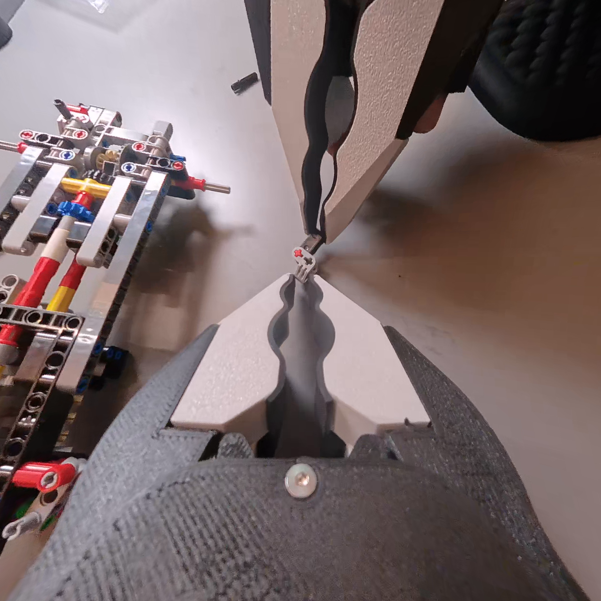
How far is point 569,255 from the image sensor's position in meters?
0.15

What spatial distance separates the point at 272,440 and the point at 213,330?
0.252 feet

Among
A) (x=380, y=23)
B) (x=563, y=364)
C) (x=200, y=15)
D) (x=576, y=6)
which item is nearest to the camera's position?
(x=380, y=23)

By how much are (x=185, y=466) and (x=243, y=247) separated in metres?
0.14

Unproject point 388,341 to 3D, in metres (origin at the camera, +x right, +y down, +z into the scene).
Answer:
(0.030, 0.014, 0.089)

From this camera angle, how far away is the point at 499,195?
0.17 meters

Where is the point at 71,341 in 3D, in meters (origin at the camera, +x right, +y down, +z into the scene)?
(-0.097, 0.018, 0.112)

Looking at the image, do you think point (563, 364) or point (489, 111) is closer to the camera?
point (563, 364)

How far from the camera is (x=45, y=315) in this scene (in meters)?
0.12

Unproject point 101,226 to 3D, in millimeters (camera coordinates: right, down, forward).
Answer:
(-99, -37, 132)

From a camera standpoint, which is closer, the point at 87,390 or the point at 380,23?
the point at 380,23

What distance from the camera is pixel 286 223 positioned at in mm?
175

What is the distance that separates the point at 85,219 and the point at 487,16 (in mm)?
179

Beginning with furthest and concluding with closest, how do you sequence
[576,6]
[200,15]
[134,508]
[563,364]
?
1. [200,15]
2. [576,6]
3. [563,364]
4. [134,508]

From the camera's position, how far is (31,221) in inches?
5.04

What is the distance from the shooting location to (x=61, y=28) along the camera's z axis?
262 mm

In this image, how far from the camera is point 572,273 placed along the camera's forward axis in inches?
5.85

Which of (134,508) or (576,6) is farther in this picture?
(576,6)

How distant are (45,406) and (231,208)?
14.1 cm

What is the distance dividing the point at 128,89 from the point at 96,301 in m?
0.22

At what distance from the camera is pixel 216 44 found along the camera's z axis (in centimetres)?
23.6

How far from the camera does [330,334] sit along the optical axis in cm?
9.5
